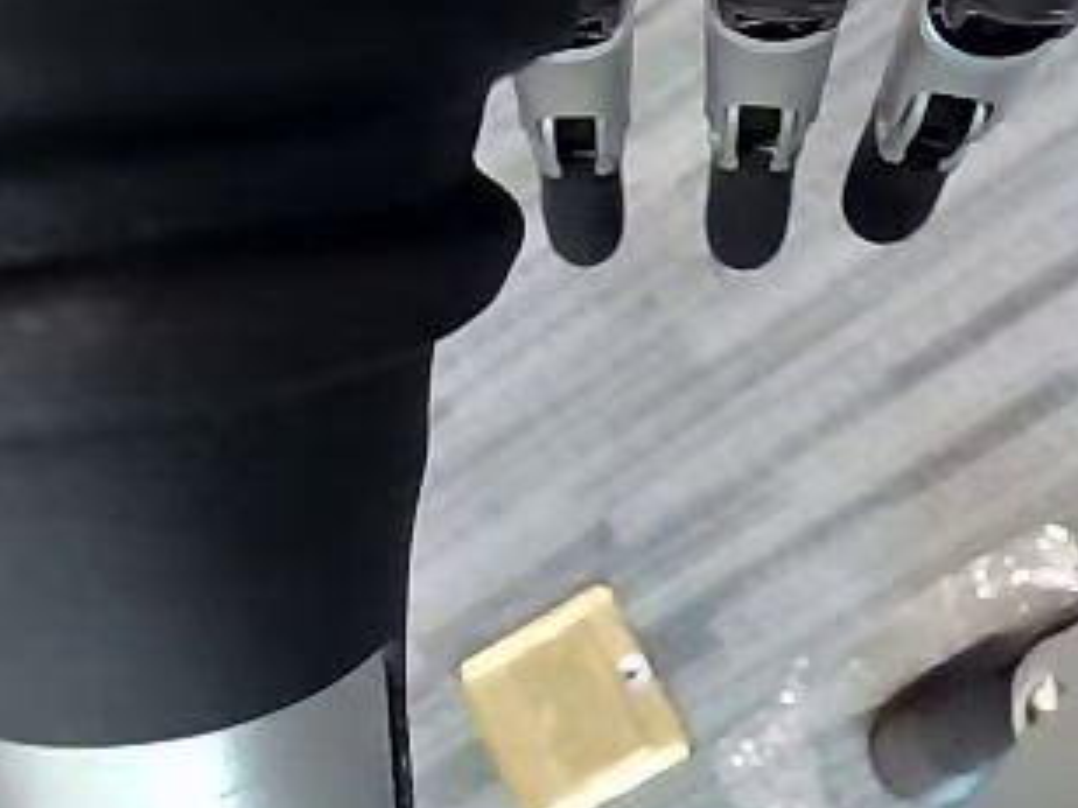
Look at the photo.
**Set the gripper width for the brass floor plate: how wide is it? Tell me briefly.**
Approximately 12.0 cm.

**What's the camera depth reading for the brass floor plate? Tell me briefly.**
65.3 cm, roughly.

